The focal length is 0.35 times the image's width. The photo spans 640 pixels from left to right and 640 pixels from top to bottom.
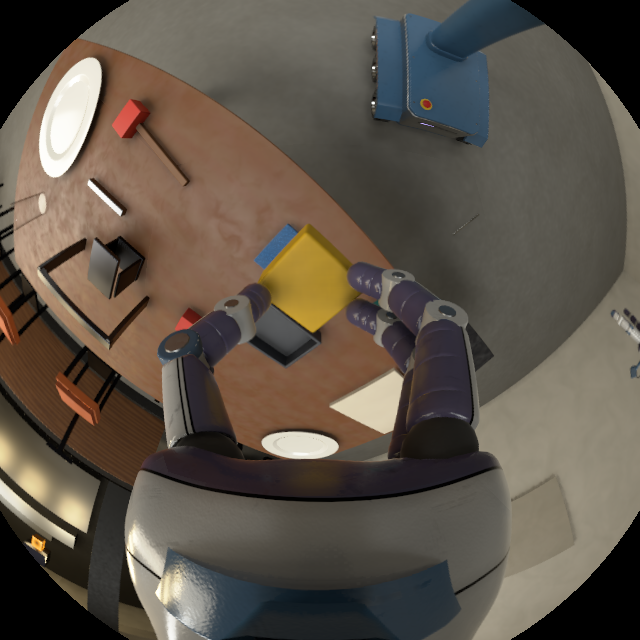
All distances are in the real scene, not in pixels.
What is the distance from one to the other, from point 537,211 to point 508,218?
31.7cm

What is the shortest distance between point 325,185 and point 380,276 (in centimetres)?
100.2

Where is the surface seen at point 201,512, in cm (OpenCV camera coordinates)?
(-1.8, 2.9, 2.1)

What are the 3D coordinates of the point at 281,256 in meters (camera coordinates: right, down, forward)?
(-0.022, -0.036, 0.121)

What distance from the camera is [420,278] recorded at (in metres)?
1.190

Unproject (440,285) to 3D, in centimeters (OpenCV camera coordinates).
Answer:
(72.9, -20.9, 121.4)

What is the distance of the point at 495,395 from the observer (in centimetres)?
205.5

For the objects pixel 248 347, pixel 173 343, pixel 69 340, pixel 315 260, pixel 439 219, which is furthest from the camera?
pixel 69 340

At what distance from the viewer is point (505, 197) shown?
0.850 metres

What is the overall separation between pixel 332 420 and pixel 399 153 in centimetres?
113.9

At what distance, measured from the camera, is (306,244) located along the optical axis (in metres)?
0.114

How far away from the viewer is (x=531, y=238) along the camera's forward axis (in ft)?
3.182

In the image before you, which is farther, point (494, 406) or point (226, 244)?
point (494, 406)

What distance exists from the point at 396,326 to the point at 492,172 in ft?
4.570

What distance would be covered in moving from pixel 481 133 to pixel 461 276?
0.846m

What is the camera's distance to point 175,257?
323 millimetres

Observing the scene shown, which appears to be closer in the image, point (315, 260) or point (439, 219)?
point (315, 260)

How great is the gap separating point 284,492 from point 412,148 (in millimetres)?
1203

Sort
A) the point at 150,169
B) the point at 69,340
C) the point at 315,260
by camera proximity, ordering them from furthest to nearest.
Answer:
the point at 69,340 → the point at 150,169 → the point at 315,260

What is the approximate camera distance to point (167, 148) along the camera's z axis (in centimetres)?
21.3

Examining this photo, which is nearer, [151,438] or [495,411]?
[151,438]

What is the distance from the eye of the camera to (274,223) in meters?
0.302

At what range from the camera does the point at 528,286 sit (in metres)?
1.187
